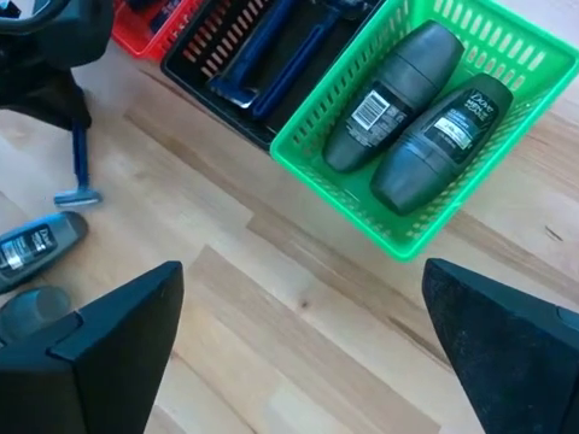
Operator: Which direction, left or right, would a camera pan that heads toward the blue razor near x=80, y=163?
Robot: left
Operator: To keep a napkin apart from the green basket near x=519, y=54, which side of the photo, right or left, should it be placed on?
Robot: left
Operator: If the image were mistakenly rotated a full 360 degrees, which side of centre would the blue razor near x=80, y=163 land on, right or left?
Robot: left
